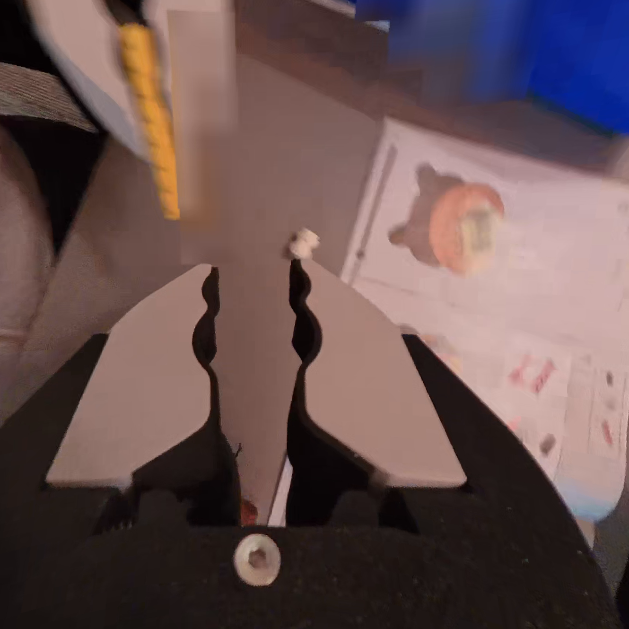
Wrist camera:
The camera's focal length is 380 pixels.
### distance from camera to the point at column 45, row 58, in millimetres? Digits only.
284

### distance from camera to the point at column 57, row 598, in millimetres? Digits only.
43

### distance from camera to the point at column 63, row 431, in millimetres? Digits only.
65

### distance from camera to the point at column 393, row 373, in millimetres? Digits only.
86

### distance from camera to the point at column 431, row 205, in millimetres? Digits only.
238

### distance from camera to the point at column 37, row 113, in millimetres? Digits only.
817

